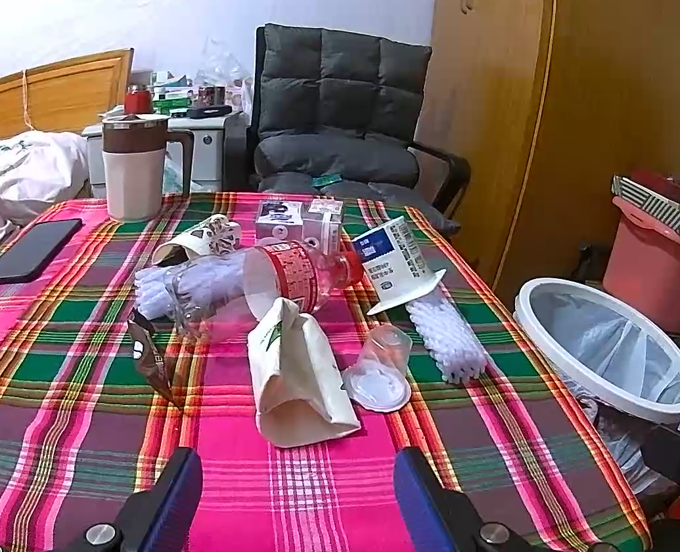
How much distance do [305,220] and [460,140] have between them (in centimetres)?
75.8

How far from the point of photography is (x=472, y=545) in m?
0.067

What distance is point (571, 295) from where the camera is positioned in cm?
46.1

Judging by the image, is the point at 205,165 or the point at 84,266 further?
the point at 205,165

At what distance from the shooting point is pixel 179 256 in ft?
1.225

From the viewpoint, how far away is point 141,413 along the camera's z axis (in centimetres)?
20.1

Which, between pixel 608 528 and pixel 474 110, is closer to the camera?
pixel 608 528

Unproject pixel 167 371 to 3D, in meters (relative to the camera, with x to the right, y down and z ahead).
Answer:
(-0.111, 0.059, 0.238)

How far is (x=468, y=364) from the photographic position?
25.5cm

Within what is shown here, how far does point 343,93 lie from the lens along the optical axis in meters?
0.925

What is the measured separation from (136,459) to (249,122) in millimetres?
977

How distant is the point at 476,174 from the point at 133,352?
2.728 feet

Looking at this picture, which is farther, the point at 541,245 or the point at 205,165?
the point at 205,165

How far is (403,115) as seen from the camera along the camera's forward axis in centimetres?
98.6

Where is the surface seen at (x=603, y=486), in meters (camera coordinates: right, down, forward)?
(0.173, 0.122, 0.191)

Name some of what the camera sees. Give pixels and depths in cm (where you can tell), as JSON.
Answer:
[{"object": "white carton", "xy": [394, 263], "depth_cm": 30.8}, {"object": "plaid cloth", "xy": [42, 414], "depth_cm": 18.2}, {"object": "flattened paper cup", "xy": [299, 376], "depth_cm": 21.7}, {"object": "grey chair", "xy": [339, 112], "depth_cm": 96.5}, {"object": "lidded jug", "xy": [131, 165], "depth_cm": 42.9}, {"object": "clear plastic cup", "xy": [377, 367]}]

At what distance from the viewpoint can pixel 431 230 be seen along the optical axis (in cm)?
55.4

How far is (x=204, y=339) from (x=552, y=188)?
709 millimetres
